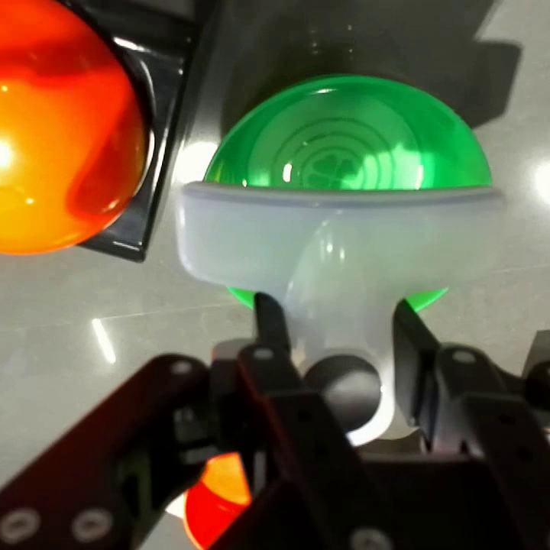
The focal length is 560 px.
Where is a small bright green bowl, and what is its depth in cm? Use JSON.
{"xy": [346, 130], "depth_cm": 25.0}
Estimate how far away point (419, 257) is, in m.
0.156
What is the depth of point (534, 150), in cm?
25.7
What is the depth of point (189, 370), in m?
0.118
